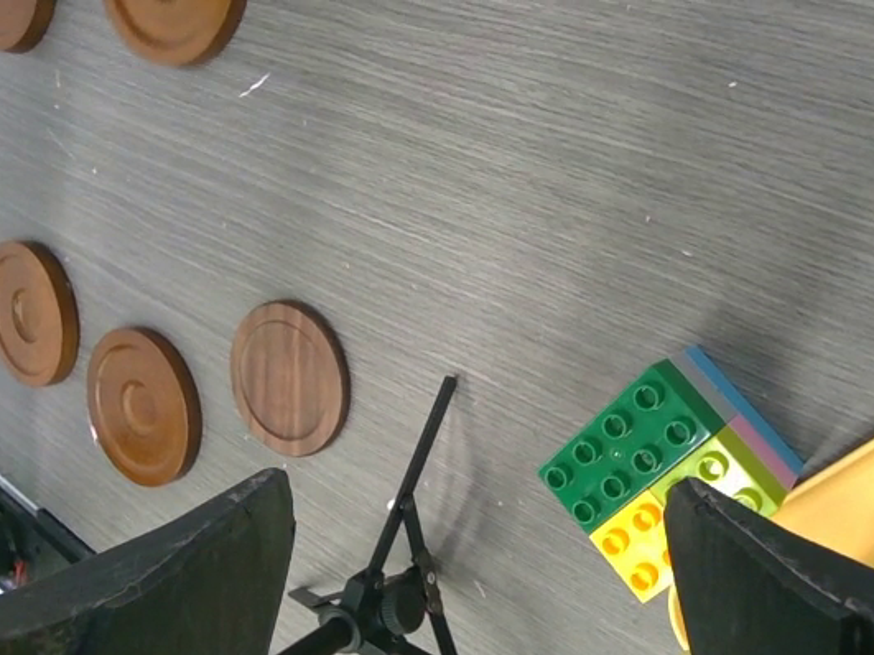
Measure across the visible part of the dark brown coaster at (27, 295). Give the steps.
Real span ≈ 10.4 cm
Edges: (19, 242), (42, 383)
Apparent span = √((42 - 19)² + (383 - 242)²) = 143 px
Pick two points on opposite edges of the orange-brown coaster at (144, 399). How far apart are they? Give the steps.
Real span ≈ 10.6 cm
Edges: (128, 329), (159, 484)
Apparent span = √((159 - 128)² + (484 - 329)²) = 158 px
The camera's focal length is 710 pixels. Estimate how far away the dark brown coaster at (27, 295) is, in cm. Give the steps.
Depth = focal length × real span / apparent span = 710 × 10.4 / 143 = 51.6 cm
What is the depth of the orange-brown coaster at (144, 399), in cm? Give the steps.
Depth = focal length × real span / apparent span = 710 × 10.6 / 158 = 47.6 cm
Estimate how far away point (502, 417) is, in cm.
34.6
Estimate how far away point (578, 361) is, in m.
0.321
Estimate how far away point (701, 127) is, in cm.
27.6
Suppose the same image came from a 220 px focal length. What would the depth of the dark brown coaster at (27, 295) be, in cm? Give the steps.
Depth = focal length × real span / apparent span = 220 × 10.4 / 143 = 16.0 cm
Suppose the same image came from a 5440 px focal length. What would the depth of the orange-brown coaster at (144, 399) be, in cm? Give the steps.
Depth = focal length × real span / apparent span = 5440 × 10.6 / 158 = 365.0 cm
